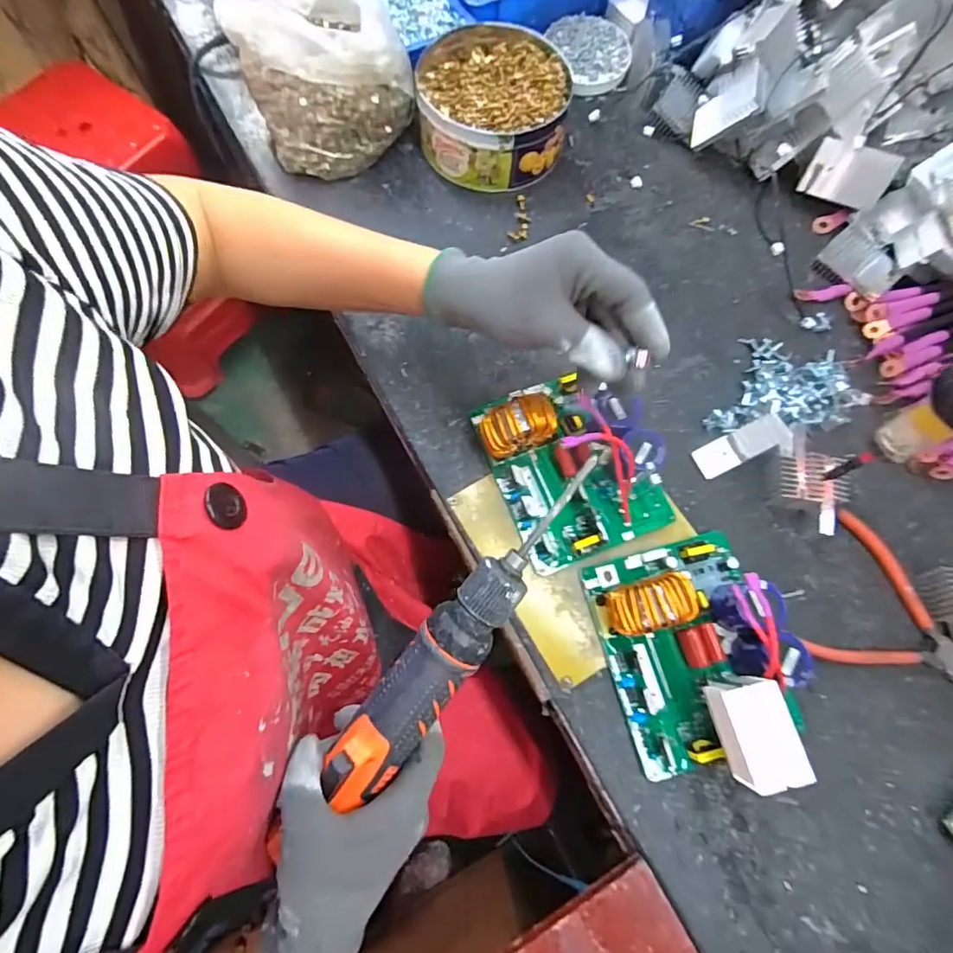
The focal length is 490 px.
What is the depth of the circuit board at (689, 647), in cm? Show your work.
Edges: (651, 549), (721, 761)
Real size ≈ 15.5 cm
Apparent size = √((721 − 651)² + (761 − 549)²) = 223 px
Depth = focal length × real size / apparent size = 490 × 15.5 / 223 = 34.1 cm
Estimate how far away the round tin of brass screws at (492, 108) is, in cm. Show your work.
Edges: (492, 23), (492, 192)
Real size ≈ 17.0 cm
Apparent size = 192 − 23 = 169 px
Depth = focal length × real size / apparent size = 490 × 17.0 / 169 = 49.3 cm
